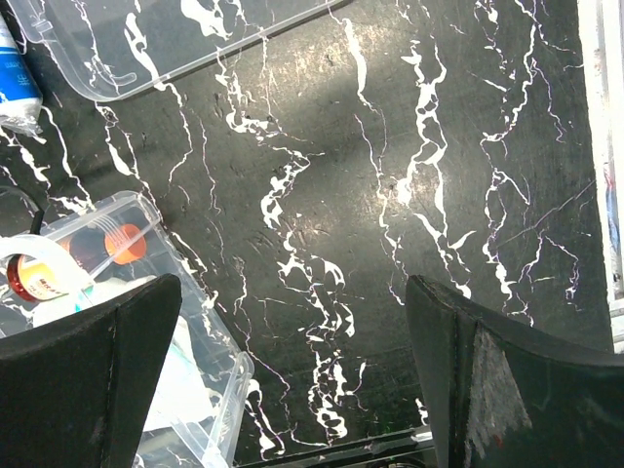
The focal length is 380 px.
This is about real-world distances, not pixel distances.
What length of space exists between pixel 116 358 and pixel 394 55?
0.836 feet

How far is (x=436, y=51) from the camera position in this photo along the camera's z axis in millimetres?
264

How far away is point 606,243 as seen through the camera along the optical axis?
0.31 metres

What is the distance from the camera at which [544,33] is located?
257mm

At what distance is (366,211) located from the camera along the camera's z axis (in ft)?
1.01

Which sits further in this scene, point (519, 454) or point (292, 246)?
point (292, 246)

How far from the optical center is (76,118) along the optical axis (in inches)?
11.46

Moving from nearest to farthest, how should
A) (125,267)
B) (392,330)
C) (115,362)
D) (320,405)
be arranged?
(115,362) → (125,267) → (392,330) → (320,405)

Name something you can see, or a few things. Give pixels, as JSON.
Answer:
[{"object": "shallow clear tray", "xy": [167, 44]}]

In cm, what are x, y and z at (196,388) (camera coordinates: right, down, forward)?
(-9.9, 12.8, 32.3)

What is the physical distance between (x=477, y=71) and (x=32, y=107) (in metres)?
0.32

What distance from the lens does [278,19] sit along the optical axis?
261 mm

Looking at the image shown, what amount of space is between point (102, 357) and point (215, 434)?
0.20m

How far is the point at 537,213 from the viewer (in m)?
0.30

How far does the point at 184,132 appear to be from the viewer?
291mm

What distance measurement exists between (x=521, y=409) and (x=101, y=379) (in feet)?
0.30

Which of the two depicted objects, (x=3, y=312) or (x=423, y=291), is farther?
(x=3, y=312)

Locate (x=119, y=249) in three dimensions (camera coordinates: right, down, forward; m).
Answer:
(-0.128, 0.008, 0.253)
